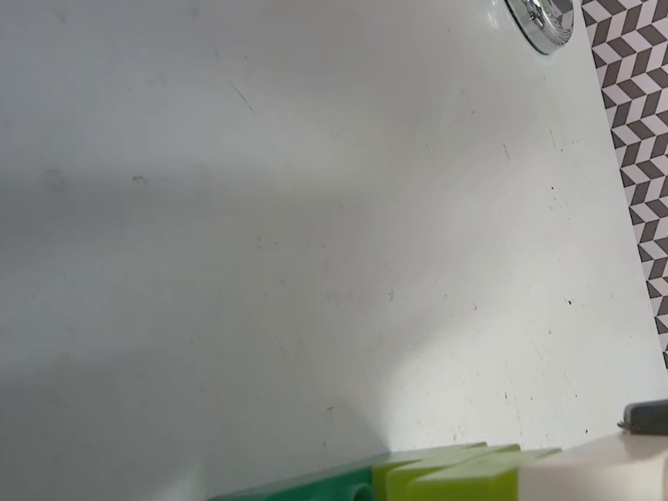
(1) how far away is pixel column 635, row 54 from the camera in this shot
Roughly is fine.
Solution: Approximately 0.53 m.
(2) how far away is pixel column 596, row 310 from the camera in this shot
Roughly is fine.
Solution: Approximately 0.37 m.
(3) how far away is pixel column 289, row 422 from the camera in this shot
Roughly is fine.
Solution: Approximately 0.15 m.
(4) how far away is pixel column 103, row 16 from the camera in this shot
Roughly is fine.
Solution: Approximately 0.15 m.
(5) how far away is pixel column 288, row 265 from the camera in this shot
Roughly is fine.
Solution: Approximately 0.16 m.
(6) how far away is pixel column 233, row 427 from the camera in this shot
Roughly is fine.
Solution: Approximately 0.14 m.
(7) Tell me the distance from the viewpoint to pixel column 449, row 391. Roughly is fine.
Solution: Approximately 0.21 m.
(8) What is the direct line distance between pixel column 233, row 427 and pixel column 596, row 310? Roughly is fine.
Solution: Approximately 0.33 m.
